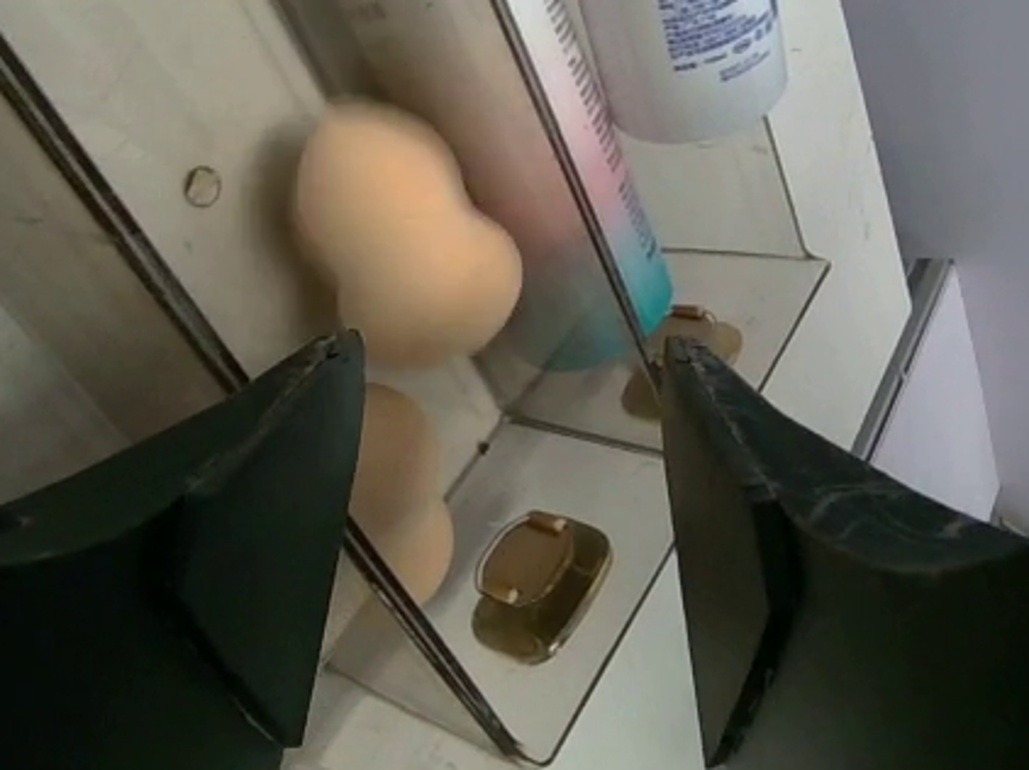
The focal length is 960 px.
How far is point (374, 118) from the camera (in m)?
0.199
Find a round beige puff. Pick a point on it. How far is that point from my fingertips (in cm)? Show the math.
Where the fingertips would meet: pixel (507, 356), depth ~ 14.9 cm
Round beige puff: pixel (427, 274), depth ~ 19.3 cm
Forward = object depth - fingertip depth = 19.3 - 14.9 = 4.4 cm
Right of the fingertips ~ -1.8 cm
Down from the fingertips ~ -1.2 cm
Total distance = sqrt(forward**2 + right**2 + down**2) = sqrt(4.4**2 + (-1.8)**2 + (-1.2)**2) = 4.9 cm
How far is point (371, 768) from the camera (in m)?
0.202
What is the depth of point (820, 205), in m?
0.435
